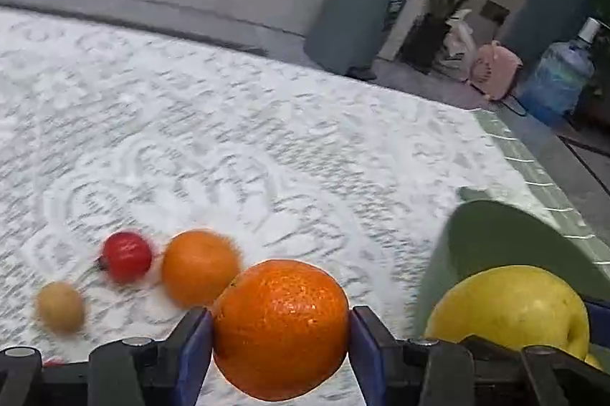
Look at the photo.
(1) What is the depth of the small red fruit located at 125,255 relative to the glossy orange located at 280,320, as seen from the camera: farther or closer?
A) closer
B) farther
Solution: B) farther
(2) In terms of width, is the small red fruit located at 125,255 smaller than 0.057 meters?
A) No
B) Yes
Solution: B) Yes
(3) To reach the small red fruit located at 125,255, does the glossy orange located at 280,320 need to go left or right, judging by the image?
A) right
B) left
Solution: B) left
